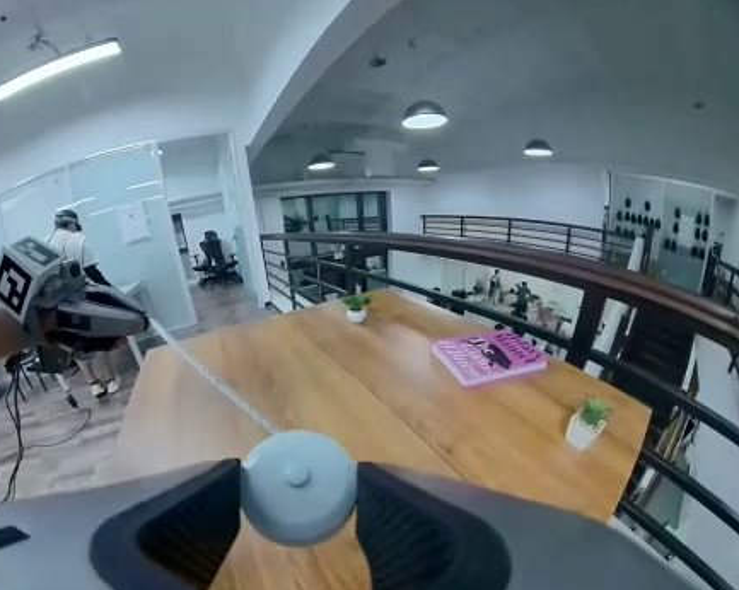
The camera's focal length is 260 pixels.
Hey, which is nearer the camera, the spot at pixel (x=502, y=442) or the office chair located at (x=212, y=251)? The spot at pixel (x=502, y=442) is in front.
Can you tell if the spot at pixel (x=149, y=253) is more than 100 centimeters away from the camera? Yes
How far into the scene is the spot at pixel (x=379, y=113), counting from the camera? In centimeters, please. Close to 488.4 centimeters.
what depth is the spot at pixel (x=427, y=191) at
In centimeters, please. Estimated at 734.2 centimeters.
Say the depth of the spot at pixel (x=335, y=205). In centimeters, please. Roughly 634.8 centimeters from the viewpoint.
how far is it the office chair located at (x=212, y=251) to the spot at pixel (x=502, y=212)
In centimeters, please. Best guess: 628.2 centimeters.
